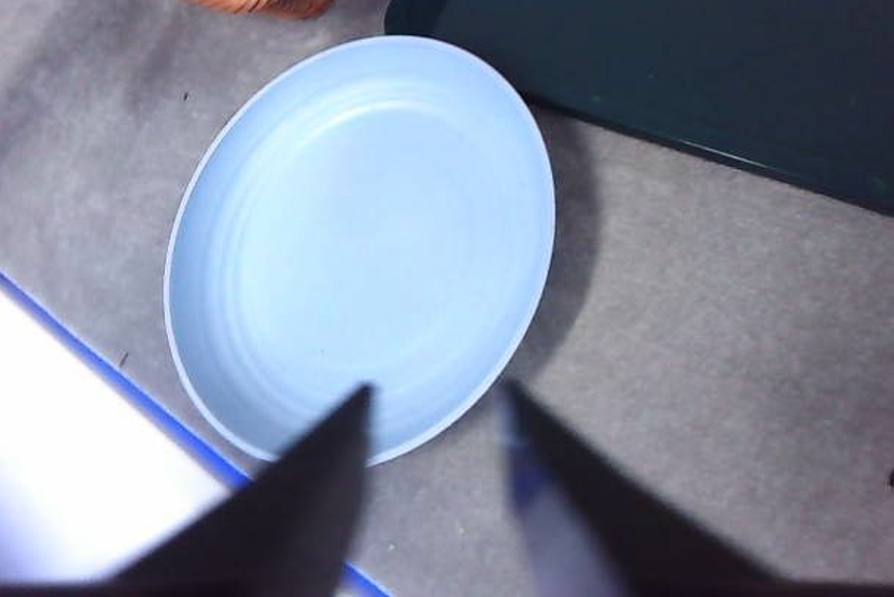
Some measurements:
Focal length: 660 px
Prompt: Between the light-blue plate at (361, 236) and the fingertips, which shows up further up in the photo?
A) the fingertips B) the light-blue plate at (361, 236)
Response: B

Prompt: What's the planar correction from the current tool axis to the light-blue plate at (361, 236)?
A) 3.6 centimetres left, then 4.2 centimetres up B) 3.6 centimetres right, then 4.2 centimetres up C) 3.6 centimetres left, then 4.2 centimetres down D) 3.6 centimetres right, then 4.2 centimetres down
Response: C

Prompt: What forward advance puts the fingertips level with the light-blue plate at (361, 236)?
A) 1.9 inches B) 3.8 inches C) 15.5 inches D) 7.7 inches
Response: D

